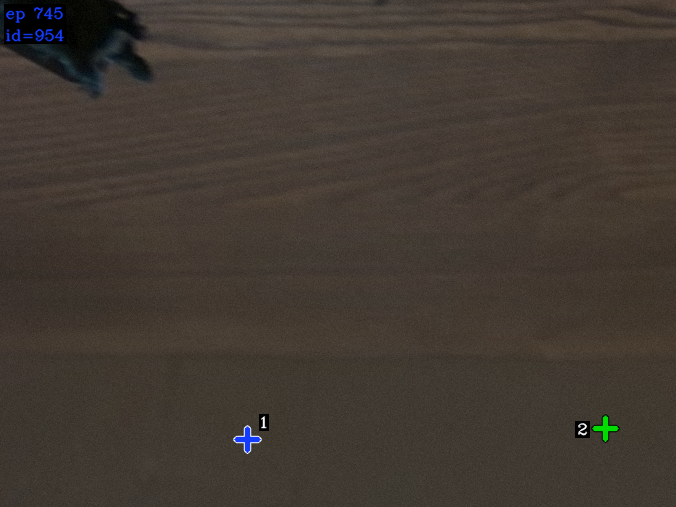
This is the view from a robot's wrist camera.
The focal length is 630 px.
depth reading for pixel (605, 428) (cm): 55.0
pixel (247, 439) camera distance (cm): 60.8
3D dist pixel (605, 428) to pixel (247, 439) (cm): 33.5
